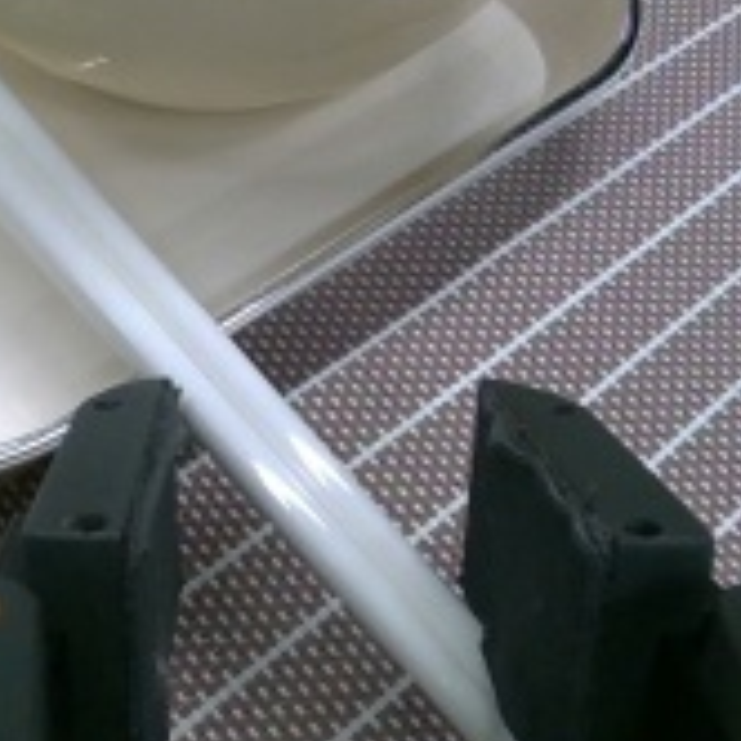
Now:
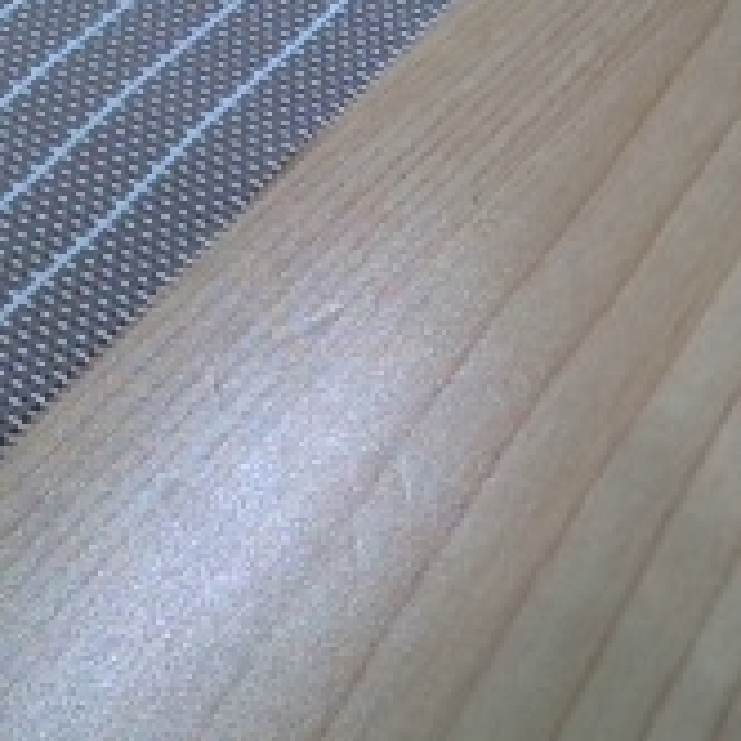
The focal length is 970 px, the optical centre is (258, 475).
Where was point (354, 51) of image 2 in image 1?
out of view
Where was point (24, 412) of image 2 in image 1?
out of view
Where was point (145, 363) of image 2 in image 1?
out of view
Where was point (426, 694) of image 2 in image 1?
out of view
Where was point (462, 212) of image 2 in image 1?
out of view
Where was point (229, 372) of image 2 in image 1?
out of view
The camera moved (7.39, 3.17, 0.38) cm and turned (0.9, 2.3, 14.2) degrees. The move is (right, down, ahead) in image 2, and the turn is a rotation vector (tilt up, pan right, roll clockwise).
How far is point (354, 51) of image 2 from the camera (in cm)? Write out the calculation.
Match in image 1: out of view, so can't triangulate
Depth ≈ 14.3 cm
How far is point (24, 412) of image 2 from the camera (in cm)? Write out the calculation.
Match in image 1: out of view, so can't triangulate
Depth ≈ 11.3 cm
